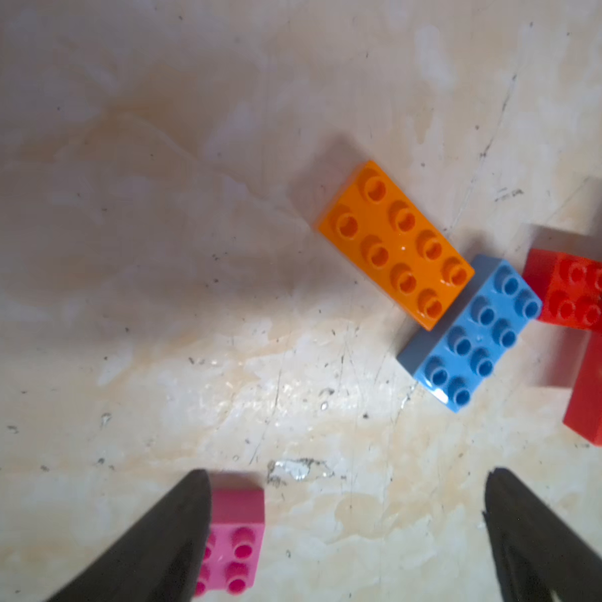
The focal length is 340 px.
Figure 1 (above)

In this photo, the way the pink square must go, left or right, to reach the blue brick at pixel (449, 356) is right.
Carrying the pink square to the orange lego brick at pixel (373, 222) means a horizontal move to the right in the frame.
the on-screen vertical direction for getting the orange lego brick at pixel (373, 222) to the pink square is down
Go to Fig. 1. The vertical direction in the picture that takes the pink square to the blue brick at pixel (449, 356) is up.
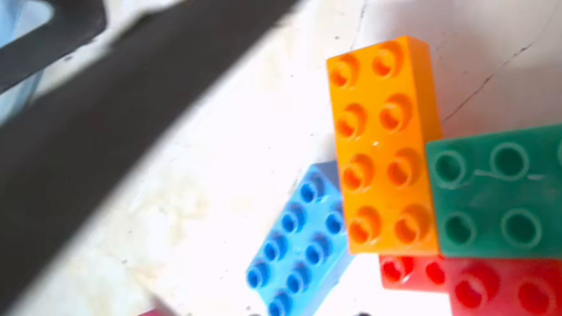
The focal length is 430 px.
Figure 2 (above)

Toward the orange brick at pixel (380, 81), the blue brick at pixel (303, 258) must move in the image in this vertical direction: up.
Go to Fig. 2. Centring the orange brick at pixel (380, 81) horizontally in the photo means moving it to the left.
